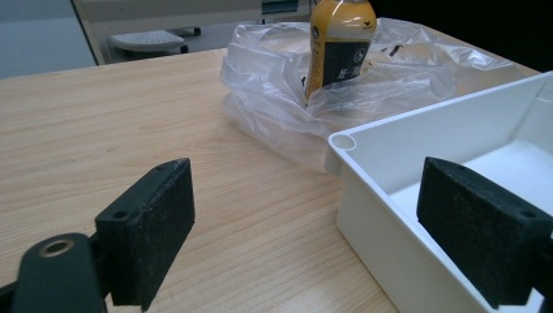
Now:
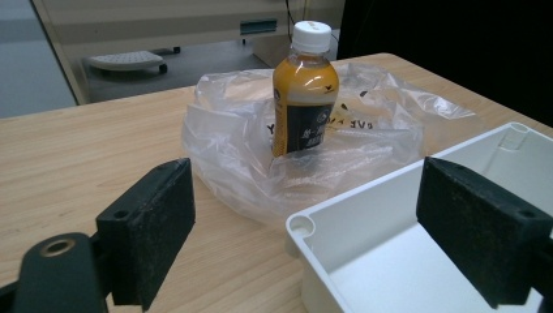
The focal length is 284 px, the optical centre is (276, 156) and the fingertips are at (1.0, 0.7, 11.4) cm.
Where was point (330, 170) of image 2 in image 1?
[369, 97]
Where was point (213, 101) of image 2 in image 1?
[250, 46]
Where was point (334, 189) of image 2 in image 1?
[374, 114]
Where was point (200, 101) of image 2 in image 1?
[239, 42]
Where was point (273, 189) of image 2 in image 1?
[314, 113]
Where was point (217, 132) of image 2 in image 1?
[255, 72]
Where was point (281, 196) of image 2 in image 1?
[322, 119]
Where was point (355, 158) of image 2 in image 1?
[393, 88]
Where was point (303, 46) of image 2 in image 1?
out of view
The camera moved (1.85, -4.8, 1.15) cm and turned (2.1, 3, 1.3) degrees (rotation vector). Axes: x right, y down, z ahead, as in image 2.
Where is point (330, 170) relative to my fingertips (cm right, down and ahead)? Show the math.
Match in image 1: (369, 97)
Lens distortion: small
With the camera's turn undone = (369, 97) rotated by (-2.1, -3, -1.3) degrees = (351, 107)
Disparity in y = 107 − 170 = -63 px
Pixels from centre = 107 − 156 = -49 px
Depth = (focal length × move down − pixels from centre × move ahead) ÷ disparity = (284 × (-4.8) − (-49) × 1.15) ÷ (-63) = (-1363.2 − (-56.35)) ÷ (-63) = -1306.85 ÷ (-63) = 20.7 cm
Right of the camera = (x − centre x) × depth ÷ focal length = (330 − 276) × 20.7 ÷ 284 = 3.9 cm
Down from the camera = (y − centre y) × depth ÷ focal length = (170 − 156) × 20.7 ÷ 284 = 1.0 cm
Offset = (right, down, depth) − fingertips = (3.9, 1.0, 20.7) − (1.0, 0.7, 11.4) = (2.9, 0.3, 9.3) cm
Would closing now pinch that exact spot? no
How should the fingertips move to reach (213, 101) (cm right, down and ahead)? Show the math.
Match in image 1: (250, 46)
Lens distortion: small
With the camera's turn undone = (250, 46) rotated by (-2.1, -3, -1.3) degrees = (233, 58)
Disparity in y = 58 − 101 = -43 px
Pixels from centre = 58 − 156 = -98 px
Depth = (focal length × move down − pixels from centre × move ahead) ÷ disparity = (284 × (-4.8) − (-98) × 1.15) ÷ (-43) = (-1363.2 − (-112.7)) ÷ (-43) = -1250.5 ÷ (-43) = 29.1 cm
Right of the camera = (x − centre x) × depth ÷ focal length = (213 − 276) × 29.1 ÷ 284 = -6.5 cm
Down from the camera = (y − centre y) × depth ÷ focal length = (101 − 156) × 29.1 ÷ 284 = -5.6 cm
Offset = (right, down, depth) − fingertips = (-6.5, -5.6, 29.1) − (1.0, 0.7, 11.4) = (-7.5, -6.3, 17.7) cm
Would closing now pinch that exact spot? no
